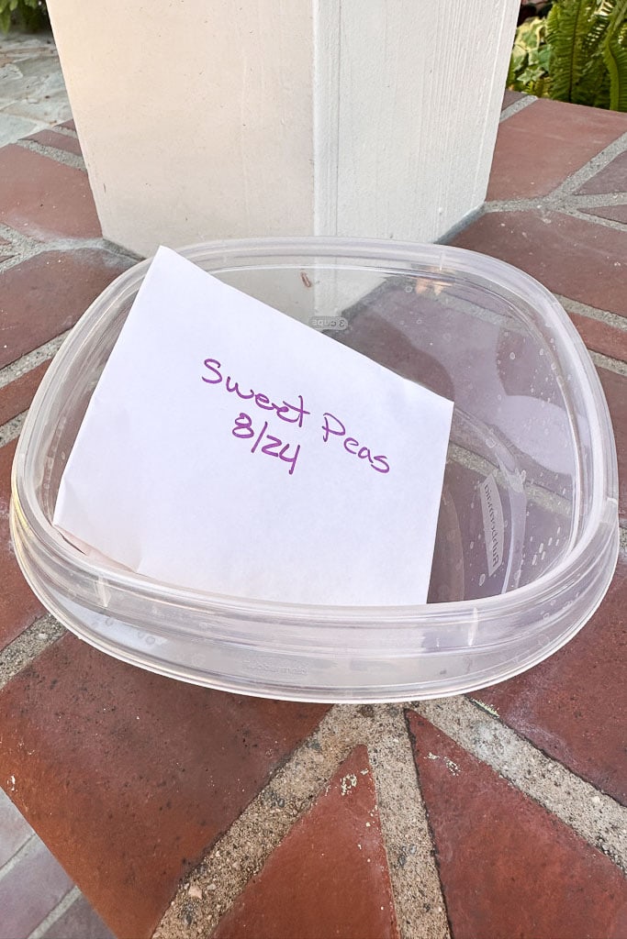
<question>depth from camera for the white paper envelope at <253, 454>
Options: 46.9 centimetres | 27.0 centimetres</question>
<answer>27.0 centimetres</answer>
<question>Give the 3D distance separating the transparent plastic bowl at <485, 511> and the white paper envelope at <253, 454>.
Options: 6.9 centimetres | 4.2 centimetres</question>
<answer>6.9 centimetres</answer>
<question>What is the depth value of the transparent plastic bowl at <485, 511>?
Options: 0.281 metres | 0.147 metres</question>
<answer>0.281 metres</answer>
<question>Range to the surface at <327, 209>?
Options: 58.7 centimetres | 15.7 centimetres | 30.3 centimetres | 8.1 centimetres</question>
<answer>30.3 centimetres</answer>
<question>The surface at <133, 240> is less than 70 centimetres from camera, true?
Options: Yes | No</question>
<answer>Yes</answer>
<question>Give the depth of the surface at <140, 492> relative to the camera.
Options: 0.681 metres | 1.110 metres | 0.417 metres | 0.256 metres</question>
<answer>0.256 metres</answer>
